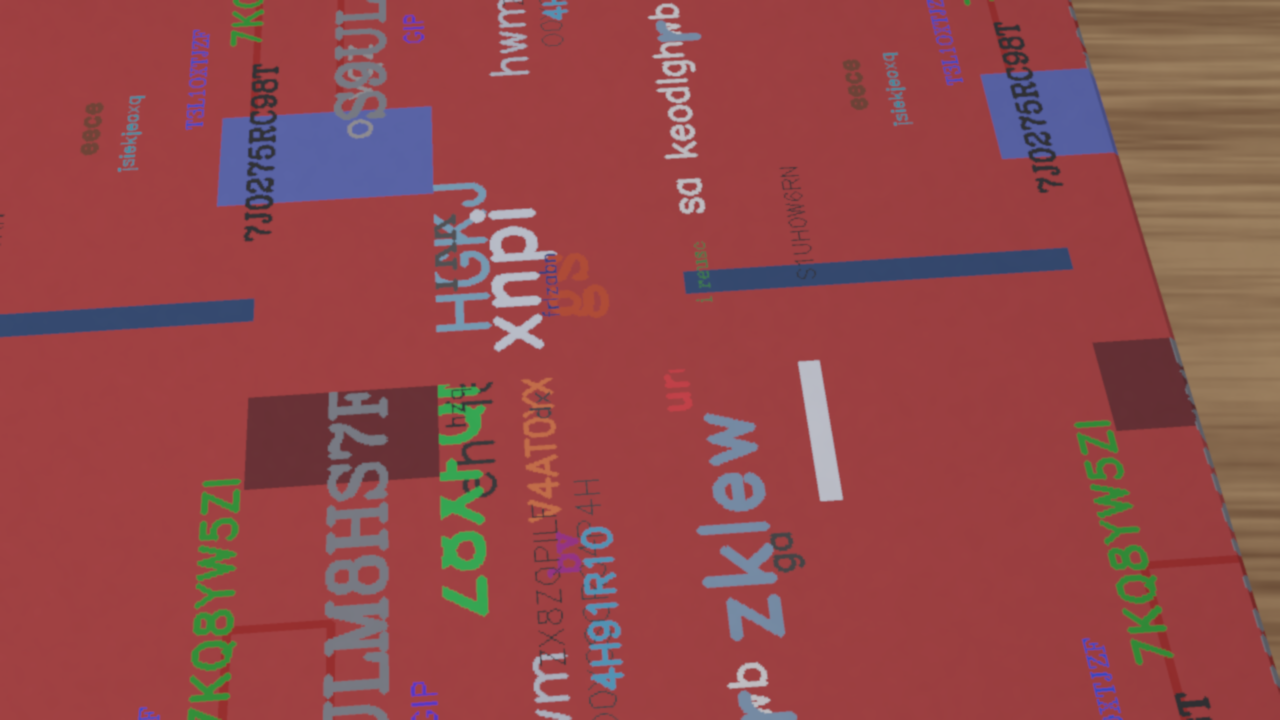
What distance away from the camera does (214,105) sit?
0.25 metres

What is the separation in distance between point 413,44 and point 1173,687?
0.13 m

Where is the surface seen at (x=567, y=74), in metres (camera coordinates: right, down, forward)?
(-0.010, -0.038, 0.253)

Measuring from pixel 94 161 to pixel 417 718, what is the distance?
0.299 ft

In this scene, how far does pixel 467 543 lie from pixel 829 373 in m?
0.05

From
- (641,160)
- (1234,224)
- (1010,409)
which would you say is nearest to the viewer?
(1010,409)

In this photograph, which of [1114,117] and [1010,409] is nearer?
[1010,409]

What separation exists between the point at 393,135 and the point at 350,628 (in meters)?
0.07

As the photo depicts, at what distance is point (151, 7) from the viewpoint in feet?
0.85

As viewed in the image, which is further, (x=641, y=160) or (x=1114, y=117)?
(x=1114, y=117)

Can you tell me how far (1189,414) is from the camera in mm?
221

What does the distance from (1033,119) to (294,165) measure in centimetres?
9.7

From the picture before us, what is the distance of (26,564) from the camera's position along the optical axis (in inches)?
8.22

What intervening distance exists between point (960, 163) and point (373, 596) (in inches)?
3.74

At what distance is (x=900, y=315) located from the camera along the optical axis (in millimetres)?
229

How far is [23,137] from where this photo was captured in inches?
9.69

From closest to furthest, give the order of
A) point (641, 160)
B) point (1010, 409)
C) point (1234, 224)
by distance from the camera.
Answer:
1. point (1010, 409)
2. point (641, 160)
3. point (1234, 224)

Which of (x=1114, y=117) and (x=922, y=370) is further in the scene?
(x=1114, y=117)

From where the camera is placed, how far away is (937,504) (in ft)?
0.70

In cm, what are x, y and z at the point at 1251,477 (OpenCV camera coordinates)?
(9.2, 1.8, 28.2)

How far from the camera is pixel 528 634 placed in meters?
0.20

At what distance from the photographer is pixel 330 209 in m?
0.24

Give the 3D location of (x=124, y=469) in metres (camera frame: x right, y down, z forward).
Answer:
(-0.059, 0.013, 0.216)
